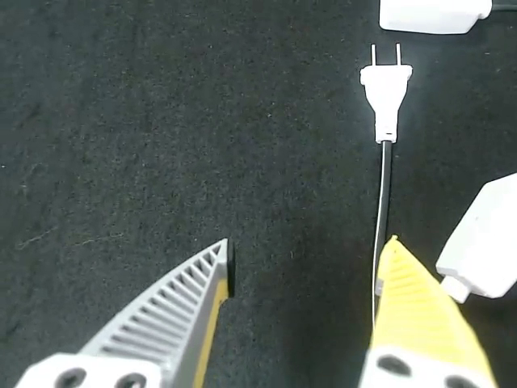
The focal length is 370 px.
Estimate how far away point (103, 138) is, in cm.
19.6
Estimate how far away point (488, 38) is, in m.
0.20
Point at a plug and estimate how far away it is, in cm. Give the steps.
Position in the image: (384, 81)
Opposite edges: (364, 87), (403, 96)
Apparent size = sqrt((403 - 364)^2 + (96 - 87)^2) = 40 px
Real size ≈ 2.0 cm
Distance = focal length * real size / apparent size = 370 * 2.0 / 40 = 18.5 cm
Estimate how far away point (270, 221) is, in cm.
17.7
